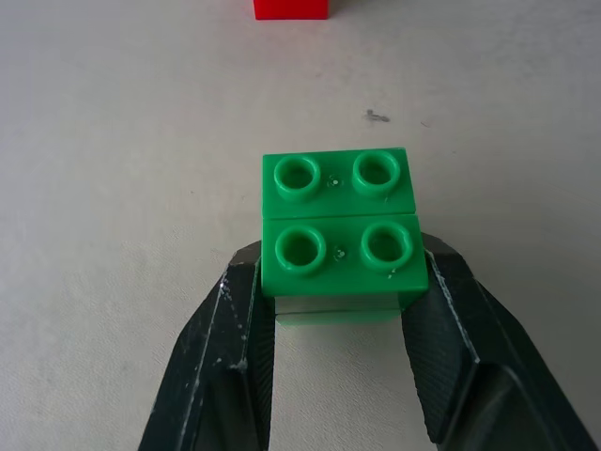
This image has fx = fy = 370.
[request] Is the spot at pixel (332, 237) more in the foreground than the spot at pixel (61, 428)? Reply YES or NO.
[reply] YES.
[request] Is the spot at pixel (308, 27) more in the foreground than the spot at pixel (111, 148)? Reply YES or NO.
[reply] NO.
[request] Between the spot at pixel (308, 27) and the spot at pixel (61, 428), how far is it? Reply in plain English.
[reply] About 173 mm.
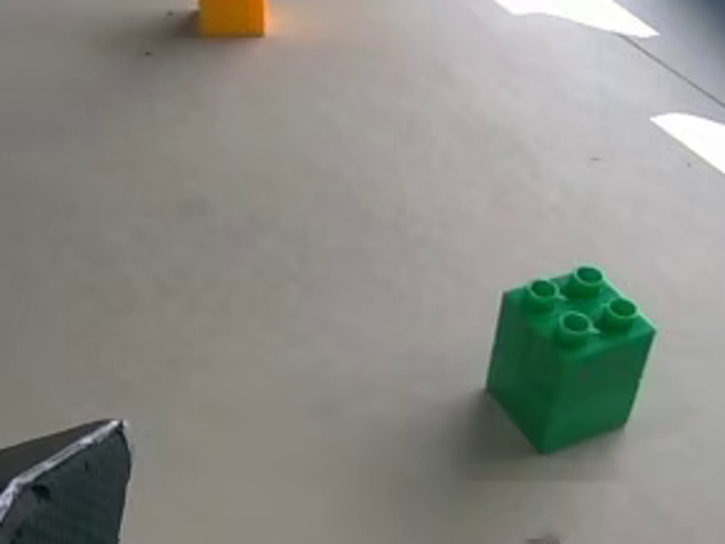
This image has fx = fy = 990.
[request] Is the spot at pixel (718, 134) more in the foreground than the spot at pixel (46, 302)? Reply YES or NO.
[reply] NO.
[request] Is the spot at pixel (585, 314) more in the foreground than the spot at pixel (392, 124)? Reply YES or NO.
[reply] YES.
[request] Between the spot at pixel (392, 124) and the spot at pixel (237, 369), how far is it? Reply in plain English.
[reply] About 150 mm.
